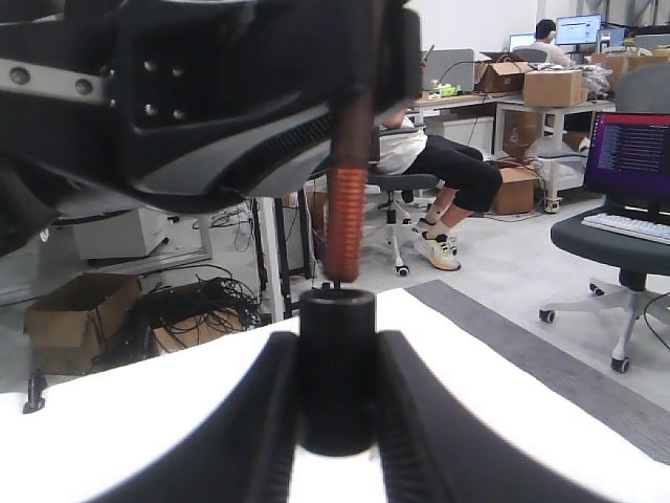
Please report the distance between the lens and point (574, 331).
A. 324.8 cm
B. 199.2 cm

B

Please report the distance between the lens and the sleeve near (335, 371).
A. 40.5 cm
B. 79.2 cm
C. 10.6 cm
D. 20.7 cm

C

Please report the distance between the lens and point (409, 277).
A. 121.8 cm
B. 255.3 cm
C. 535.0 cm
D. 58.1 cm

B

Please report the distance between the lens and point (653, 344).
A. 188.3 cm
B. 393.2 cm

A

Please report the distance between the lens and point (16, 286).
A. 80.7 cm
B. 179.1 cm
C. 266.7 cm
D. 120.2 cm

C

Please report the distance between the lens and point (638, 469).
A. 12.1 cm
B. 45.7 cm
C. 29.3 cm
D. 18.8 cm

B

